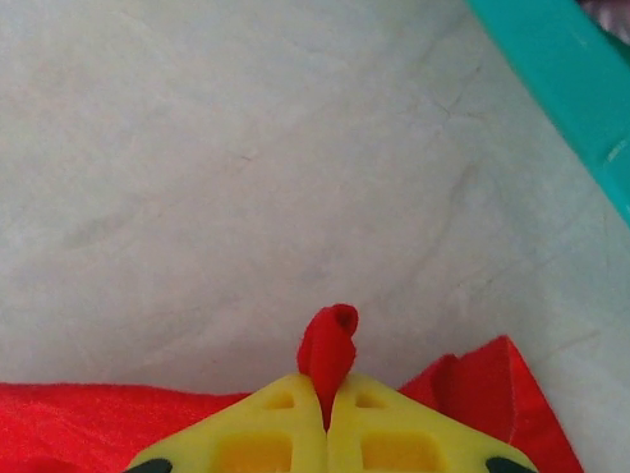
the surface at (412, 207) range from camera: 19cm
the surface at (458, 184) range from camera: 19cm
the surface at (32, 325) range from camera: 25cm
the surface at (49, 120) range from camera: 26cm
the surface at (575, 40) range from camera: 8cm
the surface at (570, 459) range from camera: 16cm
